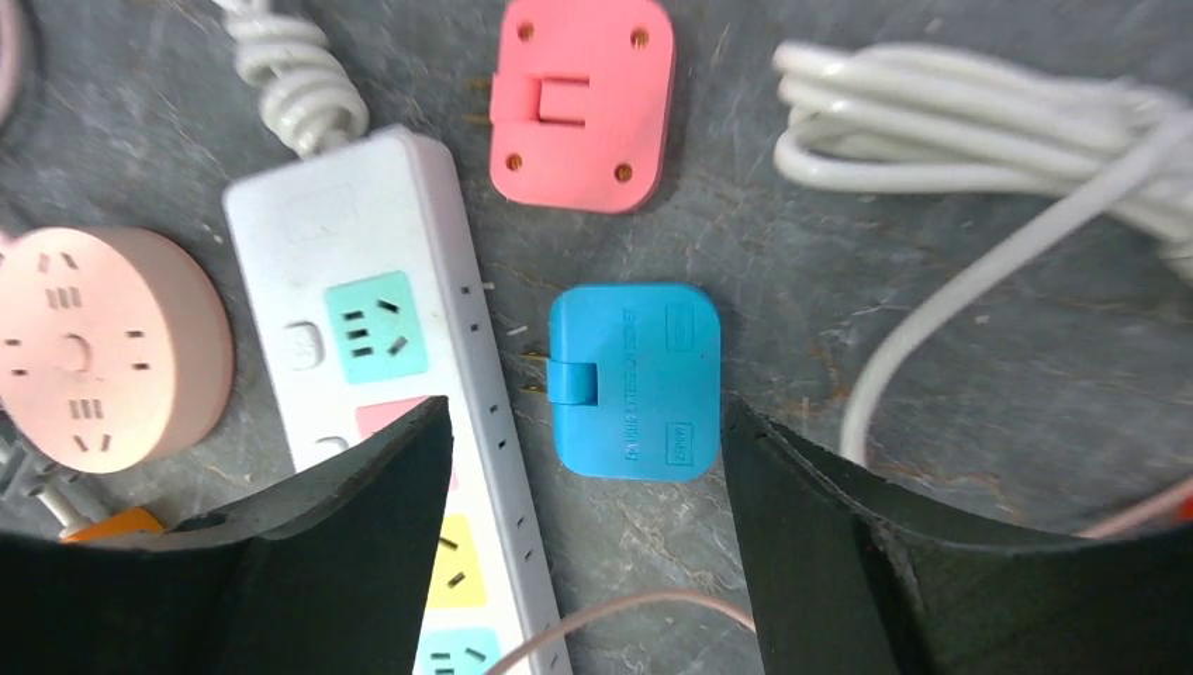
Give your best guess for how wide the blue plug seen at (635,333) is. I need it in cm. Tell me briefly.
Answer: 5.6 centimetres wide.
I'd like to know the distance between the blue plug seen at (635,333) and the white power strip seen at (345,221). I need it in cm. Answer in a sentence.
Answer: They're about 10.2 centimetres apart.
